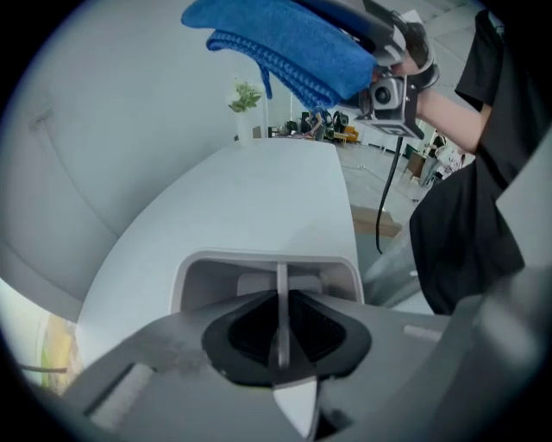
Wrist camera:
From the viewpoint of this photo, point (291, 186) is 35.7 cm away.
Point (275, 185) lies at roughly 35.8 cm from the camera.
Ranking point (235, 235) and point (200, 141) by depth, the farther comes out as point (200, 141).
Point (247, 163) and point (180, 137) are 41.5 cm apart.
The z-distance from the camera to point (247, 163) is 45.3 cm.
The distance separating point (342, 230) and point (275, 185) is roughly 21.4 cm.
The scene depth at point (180, 137) is 47.7 cm.
Measured in 3D, the distance from point (235, 235) to point (291, 186) is 20.7 cm.
